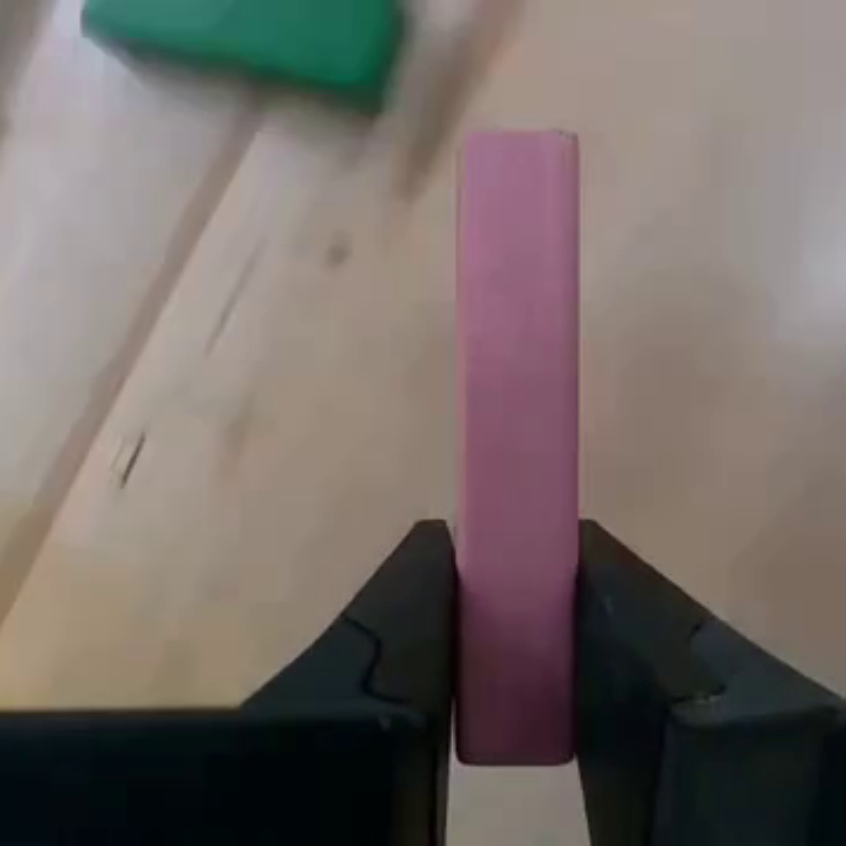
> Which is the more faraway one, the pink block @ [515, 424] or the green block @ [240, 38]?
the green block
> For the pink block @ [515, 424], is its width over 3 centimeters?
no
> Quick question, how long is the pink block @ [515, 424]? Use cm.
around 6.9 centimeters
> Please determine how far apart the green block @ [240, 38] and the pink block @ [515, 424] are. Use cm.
around 12.6 centimeters
